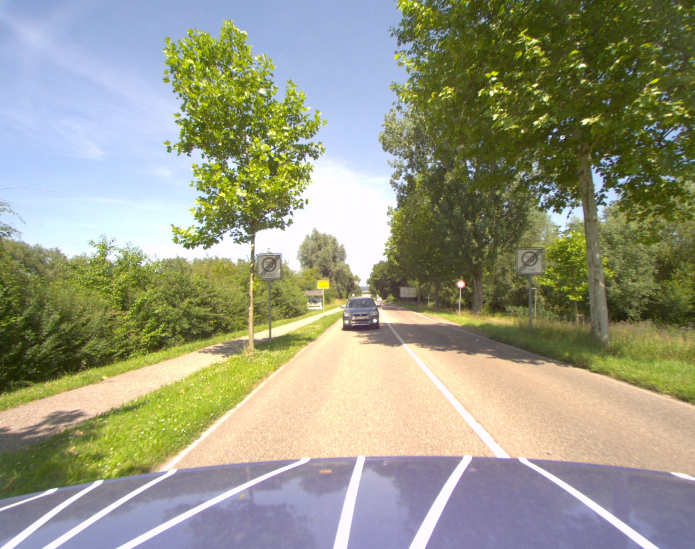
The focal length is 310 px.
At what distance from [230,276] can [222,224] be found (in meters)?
14.6

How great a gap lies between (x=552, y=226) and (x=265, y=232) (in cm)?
4301

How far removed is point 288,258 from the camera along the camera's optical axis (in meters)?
40.9

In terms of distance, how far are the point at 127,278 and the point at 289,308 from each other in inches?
645

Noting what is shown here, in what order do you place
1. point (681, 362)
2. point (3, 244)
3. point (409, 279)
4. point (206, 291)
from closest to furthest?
point (681, 362) → point (3, 244) → point (206, 291) → point (409, 279)

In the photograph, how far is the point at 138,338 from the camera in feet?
37.0

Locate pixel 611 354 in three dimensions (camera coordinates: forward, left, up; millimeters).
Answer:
(6845, -6093, -1838)

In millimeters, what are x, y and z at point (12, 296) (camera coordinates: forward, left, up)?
(6925, 7015, -485)

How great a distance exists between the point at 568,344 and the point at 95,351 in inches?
505

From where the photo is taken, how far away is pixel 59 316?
8074mm

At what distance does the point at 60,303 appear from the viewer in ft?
30.0

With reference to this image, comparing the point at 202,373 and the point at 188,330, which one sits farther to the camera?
the point at 188,330

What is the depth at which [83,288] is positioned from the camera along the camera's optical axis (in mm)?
11955

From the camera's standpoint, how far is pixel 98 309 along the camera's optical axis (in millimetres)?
10182

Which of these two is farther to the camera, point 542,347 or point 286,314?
point 286,314

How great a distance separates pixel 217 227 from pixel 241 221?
144 cm

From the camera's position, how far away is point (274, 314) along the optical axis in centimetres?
2454

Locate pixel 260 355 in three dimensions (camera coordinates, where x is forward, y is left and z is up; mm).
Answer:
(9442, 2614, -2448)

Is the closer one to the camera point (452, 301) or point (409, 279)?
point (452, 301)

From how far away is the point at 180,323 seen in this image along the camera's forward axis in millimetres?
13066

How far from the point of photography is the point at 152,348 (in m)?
11.7

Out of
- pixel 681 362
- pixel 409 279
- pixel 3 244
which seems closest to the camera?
pixel 681 362

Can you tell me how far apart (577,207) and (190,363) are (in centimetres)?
1244
